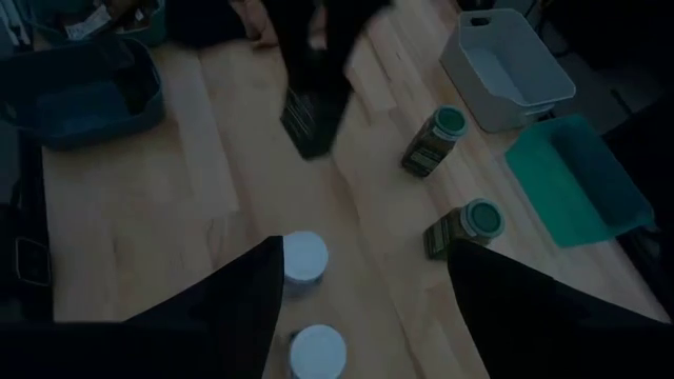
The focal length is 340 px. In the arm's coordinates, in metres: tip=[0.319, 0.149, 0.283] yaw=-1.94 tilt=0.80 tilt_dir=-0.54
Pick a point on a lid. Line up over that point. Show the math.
Lid: pixel (317, 346)
Going straight down, the gripper lands at: (303, 318)
Error right in the image ≈ 0.005 m
Error up in the image ≈ -0.028 m
Image right, in the arm's axes = (cos(yaw), sin(yaw)) = (cos(-1.94), sin(-1.94)) = (-0.361, -0.933)
Image up, in the arm's axes = (-sin(yaw), cos(yaw)) = (0.933, -0.361)
Move = error right × image right + error up × image up = 0.005 × (-0.361, -0.933) + (-0.028) × (0.933, -0.361) = (-0.028, 0.005) m
Target = tip + move = (0.319, 0.149) + (-0.028, 0.005) = (0.291, 0.154) m
Distance to move = √((-0.028)² + 0.005²) = 0.028 m
Lined up already (within 0.02 m)? 0.028 ≥ 0.02, so no
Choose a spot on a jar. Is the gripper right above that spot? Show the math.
Jar: pixel (471, 222)
Going straight down, the gripper lands at: (303, 318)
Error right in the image ≈ 0.164 m
Error up in the image ≈ 0.089 m
Image right, in the arm's axes = (cos(yaw), sin(yaw)) = (cos(-1.94), sin(-1.94)) = (-0.361, -0.933)
Image up, in the arm's axes = (-sin(yaw), cos(yaw)) = (0.933, -0.361)
Move = error right × image right + error up × image up = 0.164 × (-0.361, -0.933) + 0.089 × (0.933, -0.361) = (0.024, -0.185) m
Target = tip + move = (0.319, 0.149) + (0.024, -0.185) = (0.343, -0.036) m
Distance to move = √(0.024² + (-0.185)²) = 0.187 m
Lined up (within 0.02 m)? 0.187 ≥ 0.02, so no
